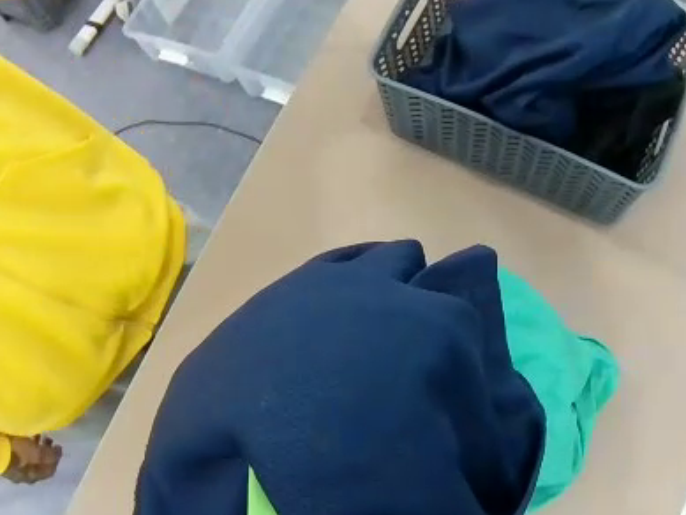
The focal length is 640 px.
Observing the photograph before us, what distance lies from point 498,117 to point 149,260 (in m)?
0.436

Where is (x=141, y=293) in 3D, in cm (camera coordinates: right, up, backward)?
(-24.7, -4.3, -75.9)

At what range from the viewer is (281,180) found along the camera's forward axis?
724 millimetres

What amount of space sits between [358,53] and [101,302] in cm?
42.9

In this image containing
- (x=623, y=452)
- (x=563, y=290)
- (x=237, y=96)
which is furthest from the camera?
(x=237, y=96)

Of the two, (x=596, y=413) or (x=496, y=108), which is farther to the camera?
(x=596, y=413)

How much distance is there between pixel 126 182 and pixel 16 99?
17.4cm

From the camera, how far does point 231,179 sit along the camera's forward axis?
173.5cm

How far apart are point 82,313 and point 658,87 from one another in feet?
2.107

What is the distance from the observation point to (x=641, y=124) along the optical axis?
0.569 meters

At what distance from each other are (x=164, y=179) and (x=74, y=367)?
45.40 inches

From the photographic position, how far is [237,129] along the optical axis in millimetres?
1781

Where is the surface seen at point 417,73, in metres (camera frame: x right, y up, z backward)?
(0.082, 0.202, -0.678)

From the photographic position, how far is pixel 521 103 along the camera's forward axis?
53.9cm

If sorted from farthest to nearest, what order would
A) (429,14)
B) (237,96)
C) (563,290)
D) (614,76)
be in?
1. (237,96)
2. (429,14)
3. (563,290)
4. (614,76)

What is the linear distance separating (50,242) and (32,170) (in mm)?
81

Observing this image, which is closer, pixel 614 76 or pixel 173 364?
pixel 614 76

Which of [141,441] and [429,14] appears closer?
[141,441]

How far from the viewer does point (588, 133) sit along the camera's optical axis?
584 mm

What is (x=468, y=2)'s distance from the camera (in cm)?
60.8

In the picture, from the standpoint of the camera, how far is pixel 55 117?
605 mm

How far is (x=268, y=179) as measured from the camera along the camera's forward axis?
2.385 feet

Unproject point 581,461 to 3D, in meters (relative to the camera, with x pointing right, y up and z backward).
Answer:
(0.224, -0.186, -0.546)
